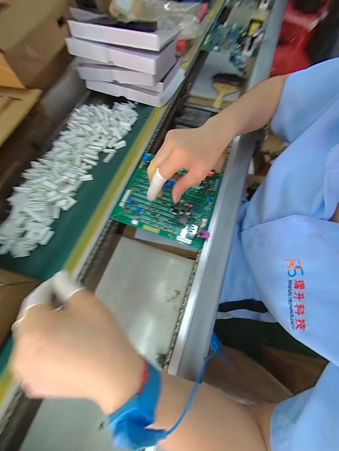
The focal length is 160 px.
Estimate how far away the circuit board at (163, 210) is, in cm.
32.2
